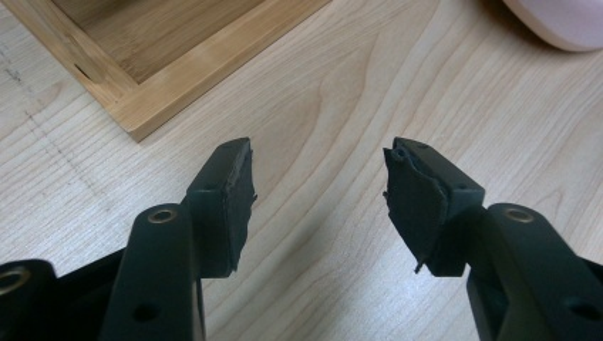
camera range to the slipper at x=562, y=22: 7.4 in
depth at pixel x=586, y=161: 6.7 in
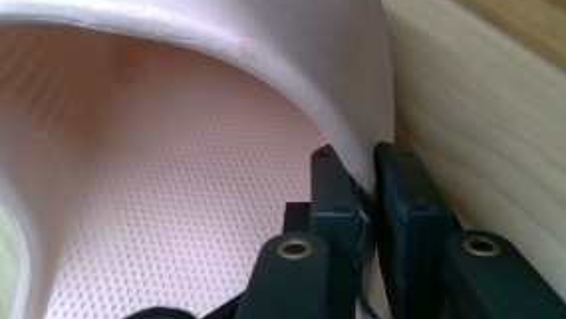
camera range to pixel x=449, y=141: 7.3 in
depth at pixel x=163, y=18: 3.0 in
